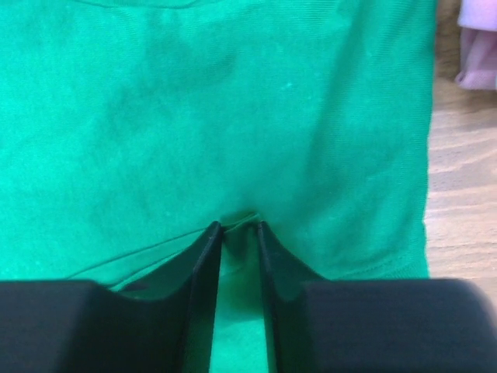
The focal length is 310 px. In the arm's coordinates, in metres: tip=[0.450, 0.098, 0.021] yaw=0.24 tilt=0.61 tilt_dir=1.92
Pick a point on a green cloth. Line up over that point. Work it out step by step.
Green cloth: at (156, 120)
Going straight down, the gripper lands at: (238, 226)
Offset right in the picture ≈ -0.037 m
Offset up in the picture ≈ 0.052 m
Picture right, in the arm's axes = (cos(yaw), sin(yaw)) = (cos(0.24), sin(0.24)) = (0.971, 0.238)
Picture up, in the arm's axes = (-sin(yaw), cos(yaw)) = (-0.238, 0.971)
Move = offset right × picture right + offset up × picture up = -0.037 × (0.971, 0.238) + 0.052 × (-0.238, 0.971) = (-0.048, 0.042) m
Target = tip + move = (0.450, 0.098) + (-0.048, 0.042) = (0.402, 0.140) m
Length of the move = √((-0.048)² + 0.042²) = 0.064 m
Lined up before the move (within 0.02 m)? 0.064 ≥ 0.02, so no
